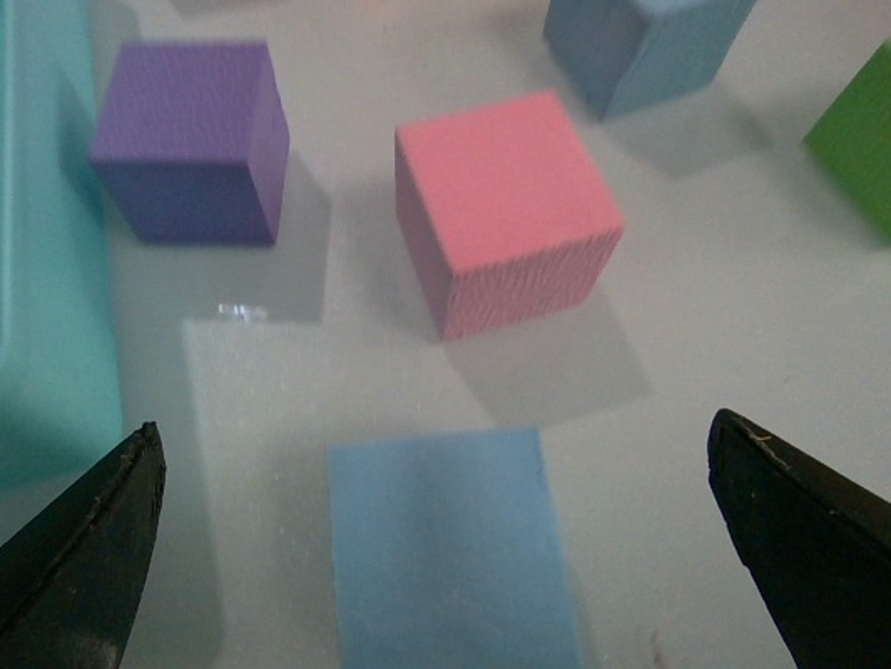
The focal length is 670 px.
The Euclidean distance from the gripper fingertips to the dusty blue block at (450, 577) is 9.6 cm.
